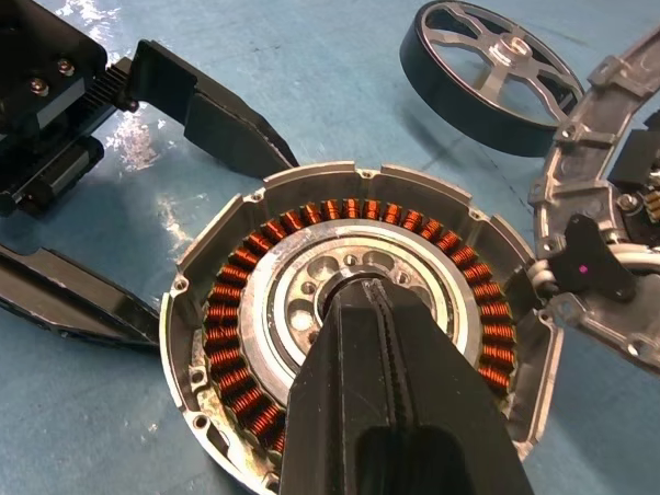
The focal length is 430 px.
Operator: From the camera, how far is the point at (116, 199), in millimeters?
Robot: 169 mm
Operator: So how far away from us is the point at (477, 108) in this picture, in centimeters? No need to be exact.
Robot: 17 cm
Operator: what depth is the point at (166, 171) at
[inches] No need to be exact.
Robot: 7 in
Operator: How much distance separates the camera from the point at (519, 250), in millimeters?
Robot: 121 mm
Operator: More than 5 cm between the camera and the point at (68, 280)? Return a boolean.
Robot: true
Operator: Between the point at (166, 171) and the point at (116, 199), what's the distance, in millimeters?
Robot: 23 mm
